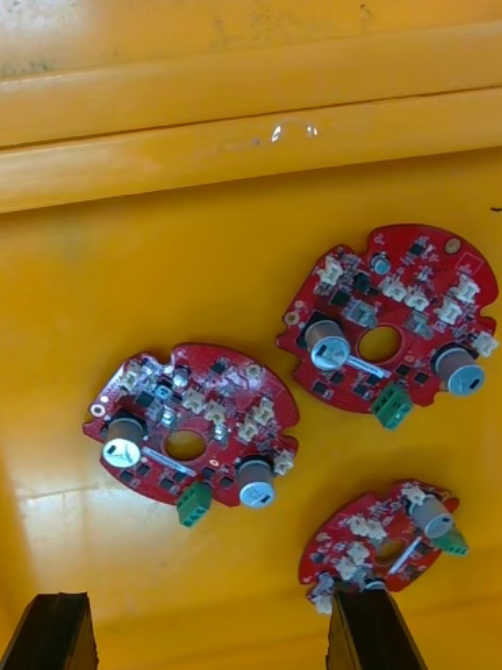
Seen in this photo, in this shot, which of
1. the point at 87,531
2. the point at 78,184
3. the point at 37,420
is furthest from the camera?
the point at 87,531

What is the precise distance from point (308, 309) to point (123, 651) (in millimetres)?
226

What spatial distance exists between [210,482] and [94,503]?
0.189 feet

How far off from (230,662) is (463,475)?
0.561 feet

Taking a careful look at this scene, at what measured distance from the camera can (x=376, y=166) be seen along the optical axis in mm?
215

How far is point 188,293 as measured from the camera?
0.220 m

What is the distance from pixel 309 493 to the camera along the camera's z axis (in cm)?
27.3

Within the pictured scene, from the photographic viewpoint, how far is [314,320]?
0.227 meters

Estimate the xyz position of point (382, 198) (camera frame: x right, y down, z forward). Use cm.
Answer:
(5.3, -5.5, 22.0)

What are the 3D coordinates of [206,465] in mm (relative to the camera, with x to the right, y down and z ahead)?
(-21, 61, 246)

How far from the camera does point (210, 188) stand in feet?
0.674

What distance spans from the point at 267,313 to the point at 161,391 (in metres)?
0.056

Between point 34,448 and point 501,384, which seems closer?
point 34,448

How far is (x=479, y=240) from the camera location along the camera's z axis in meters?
0.236

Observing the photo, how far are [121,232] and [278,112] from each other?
0.088 metres

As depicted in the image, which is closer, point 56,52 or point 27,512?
point 56,52

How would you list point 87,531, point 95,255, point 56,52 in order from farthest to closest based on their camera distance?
point 87,531 > point 95,255 > point 56,52

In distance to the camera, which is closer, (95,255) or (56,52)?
(56,52)

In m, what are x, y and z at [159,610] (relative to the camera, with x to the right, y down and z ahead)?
(-0.051, 0.153, 0.287)

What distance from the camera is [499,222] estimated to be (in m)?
0.235

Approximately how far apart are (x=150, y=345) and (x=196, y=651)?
0.198 m

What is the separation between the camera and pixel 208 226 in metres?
0.211

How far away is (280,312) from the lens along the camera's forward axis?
231 mm
